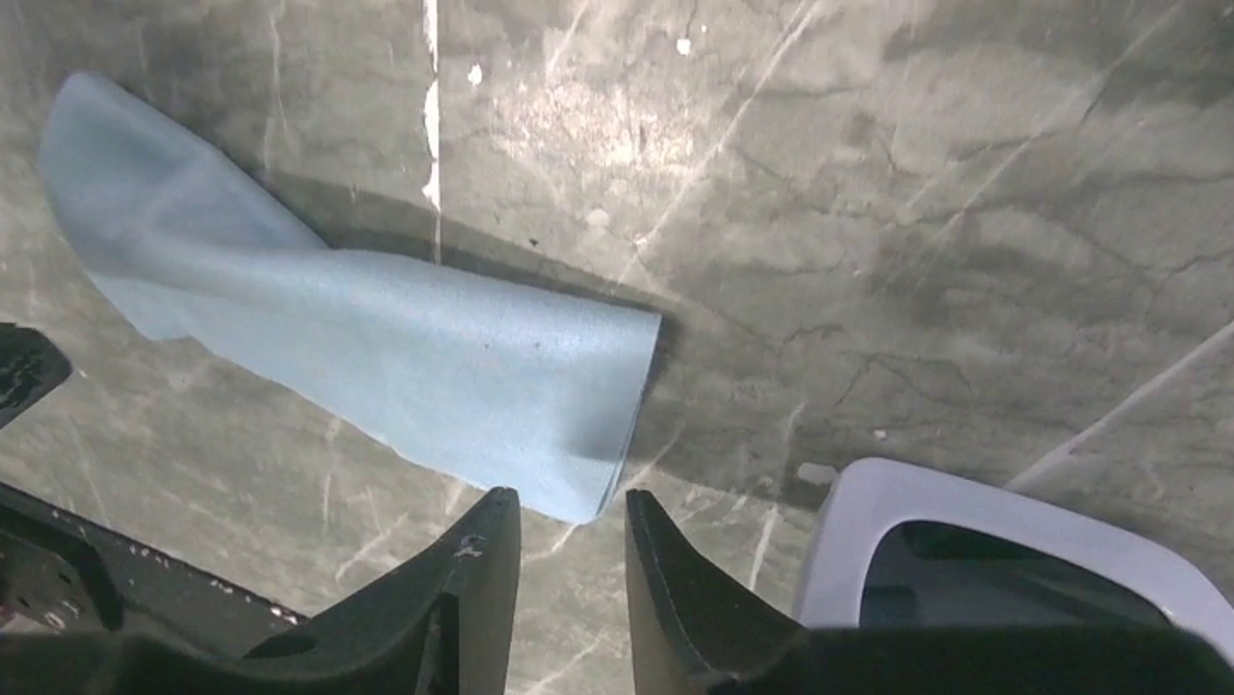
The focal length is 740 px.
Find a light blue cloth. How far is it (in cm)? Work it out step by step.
Pixel: (483, 371)
Edges: (43, 179), (632, 429)
Size in the image = √((632 - 43)² + (429 - 179)²) = 640 px
Real size ≈ 13.5 cm
Depth = focal length · real size / size in the image = 740 · 13.5 / 640 = 15.6 cm
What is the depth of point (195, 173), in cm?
15.1
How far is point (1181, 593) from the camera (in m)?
0.12
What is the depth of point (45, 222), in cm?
18.9
